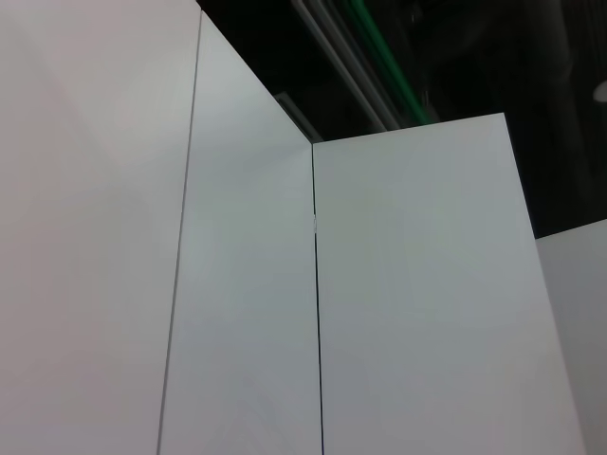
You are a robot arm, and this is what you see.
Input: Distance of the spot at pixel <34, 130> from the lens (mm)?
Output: 524 mm
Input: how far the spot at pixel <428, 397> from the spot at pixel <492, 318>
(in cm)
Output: 18.8 cm
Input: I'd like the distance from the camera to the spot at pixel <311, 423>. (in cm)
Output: 100.9 cm
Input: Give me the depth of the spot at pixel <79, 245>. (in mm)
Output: 550 mm
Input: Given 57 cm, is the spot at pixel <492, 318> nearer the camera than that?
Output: No
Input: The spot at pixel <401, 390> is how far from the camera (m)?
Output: 1.025 m
